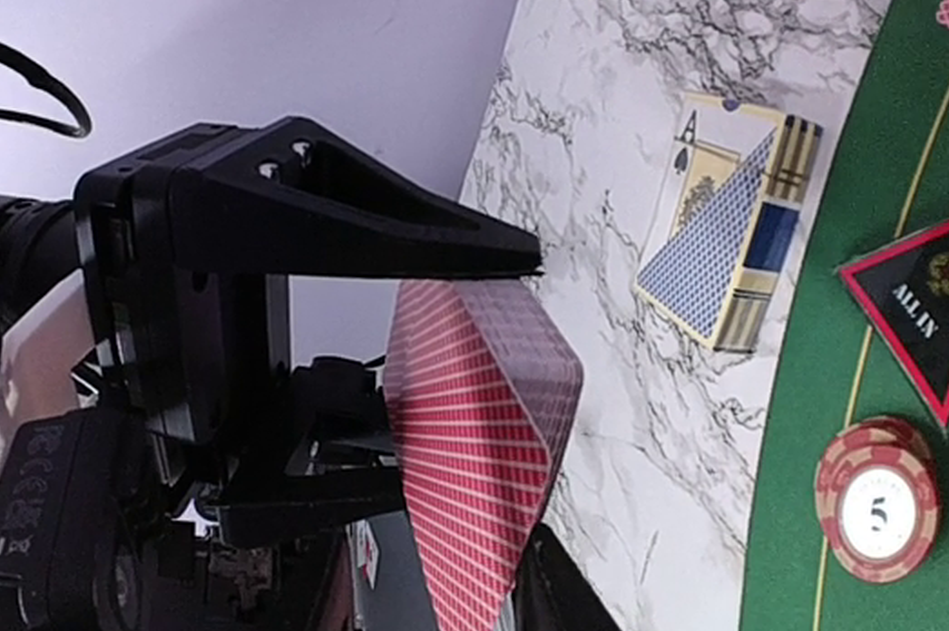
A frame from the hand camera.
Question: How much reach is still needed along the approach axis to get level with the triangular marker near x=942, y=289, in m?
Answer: 0.047 m

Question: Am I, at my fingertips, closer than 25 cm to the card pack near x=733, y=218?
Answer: Yes

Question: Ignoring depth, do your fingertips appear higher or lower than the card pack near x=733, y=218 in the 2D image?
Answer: Lower

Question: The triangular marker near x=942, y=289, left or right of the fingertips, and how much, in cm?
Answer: Right by 13.7 cm

